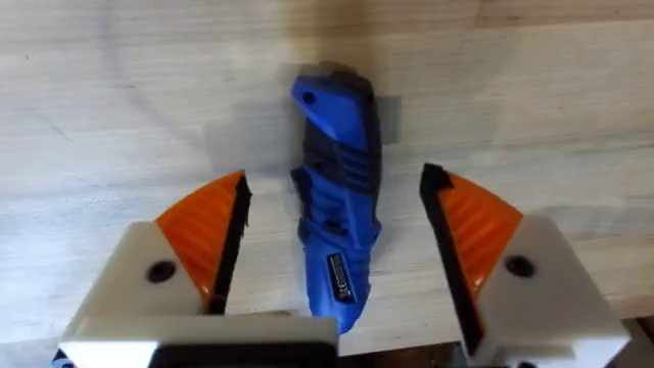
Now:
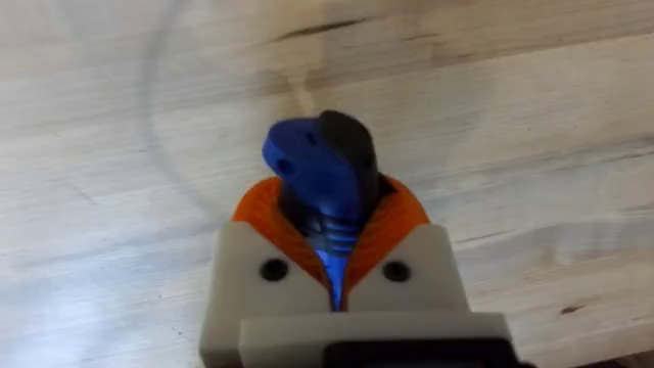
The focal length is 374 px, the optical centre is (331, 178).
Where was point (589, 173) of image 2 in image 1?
[605, 159]
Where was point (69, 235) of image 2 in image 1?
[40, 172]
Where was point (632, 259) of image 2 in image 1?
[619, 244]
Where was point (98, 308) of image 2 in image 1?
[74, 250]
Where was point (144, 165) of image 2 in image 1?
[130, 101]
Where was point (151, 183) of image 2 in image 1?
[138, 123]
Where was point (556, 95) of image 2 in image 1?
[597, 74]
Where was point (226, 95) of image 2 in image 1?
[233, 29]
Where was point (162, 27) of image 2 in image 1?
out of view
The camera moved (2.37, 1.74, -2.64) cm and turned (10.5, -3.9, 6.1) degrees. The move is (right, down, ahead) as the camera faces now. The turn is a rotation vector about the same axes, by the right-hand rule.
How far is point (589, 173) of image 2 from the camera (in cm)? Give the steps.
In image 1: (605, 159)
Lens distortion: small
Without the rotation = (605, 159) rotated by (-10.5, 3.9, -6.1) degrees = (646, 196)
Parallax in x = 646 − 589 = 57 px
Pixels from centre = 646 − 331 = 315 px
Depth = (focal length × move right − pixels from centre × move ahead) ÷ parallax = (374 × 2.37 − 315 × (-2.64)) ÷ 57 = (886.38 − (-831.6)) ÷ 57 = 1717.98 ÷ 57 = 30.1 cm
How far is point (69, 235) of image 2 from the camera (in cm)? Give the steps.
In image 1: (40, 172)
Lens distortion: small
Without the rotation = (40, 172) rotated by (-10.5, 3.9, -6.1) degrees = (78, 269)
Parallax in y = 269 − 235 = 34 px
Pixels from centre = 269 − 178 = 91 px
Depth = (focal length × move down − pixels from centre × move ahead) ÷ parallax = (374 × 1.74 − 91 × (-2.64)) ÷ 34 = (650.76 − (-240.24)) ÷ 34 = 891 ÷ 34 = 26.2 cm
